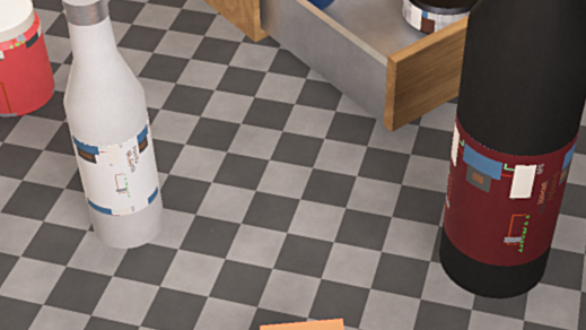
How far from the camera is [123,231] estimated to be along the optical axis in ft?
2.649

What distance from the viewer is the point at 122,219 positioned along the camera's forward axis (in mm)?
798

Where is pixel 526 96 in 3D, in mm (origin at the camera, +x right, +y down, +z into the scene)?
(152, -44, 631)

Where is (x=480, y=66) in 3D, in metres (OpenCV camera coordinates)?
(0.123, -0.065, 0.639)

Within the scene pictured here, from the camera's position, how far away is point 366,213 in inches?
33.26

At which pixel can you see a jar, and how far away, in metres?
(3,52), 0.889 metres

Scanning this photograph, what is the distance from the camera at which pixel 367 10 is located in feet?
3.433

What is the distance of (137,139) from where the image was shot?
0.753 metres

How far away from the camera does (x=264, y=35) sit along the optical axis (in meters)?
1.030

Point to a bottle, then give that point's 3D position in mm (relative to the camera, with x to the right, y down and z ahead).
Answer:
(110, 126), at (-135, -29, 730)

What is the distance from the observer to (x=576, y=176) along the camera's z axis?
2.858 feet

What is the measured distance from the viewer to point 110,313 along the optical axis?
0.773m
